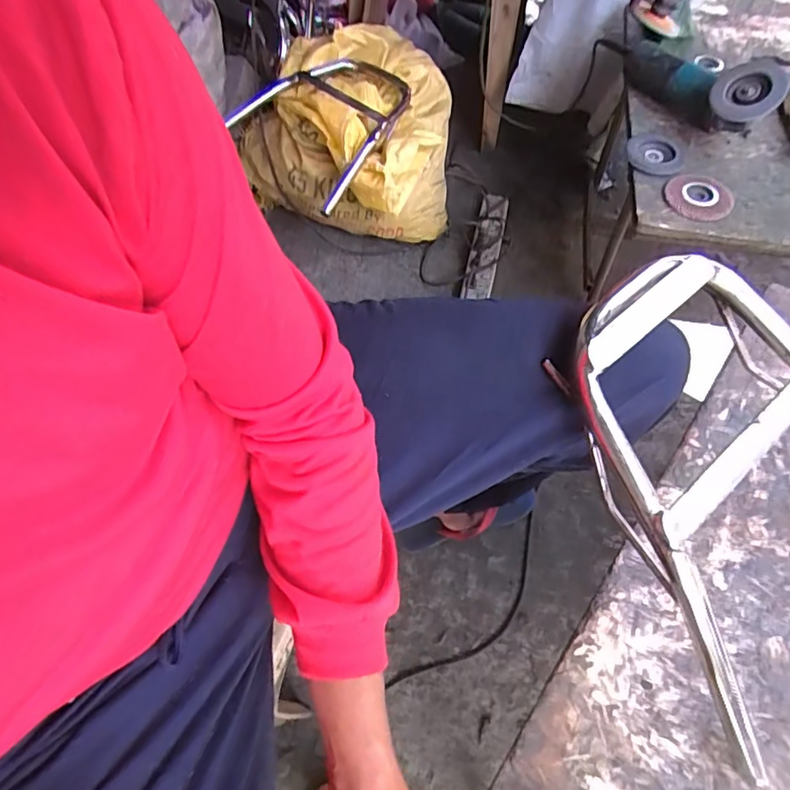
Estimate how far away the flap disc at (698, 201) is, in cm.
77.6
